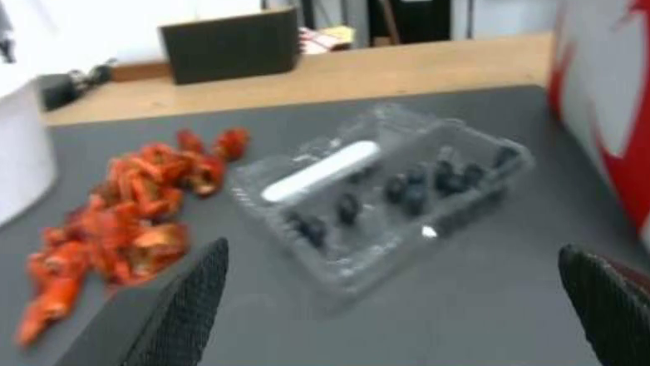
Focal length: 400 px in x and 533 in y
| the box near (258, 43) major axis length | 230 mm |
